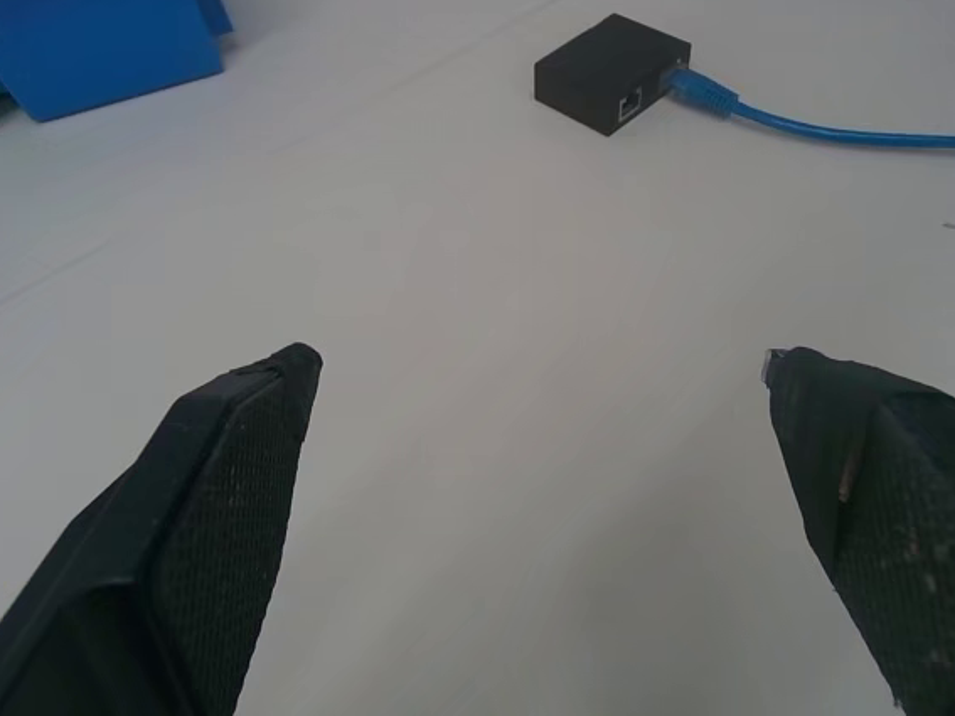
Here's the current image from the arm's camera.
The real-world width of the small black box @ x=602, y=80 is close to 6 centimetres.
The z-distance from the camera to the port @ x=632, y=105 is 28 centimetres.
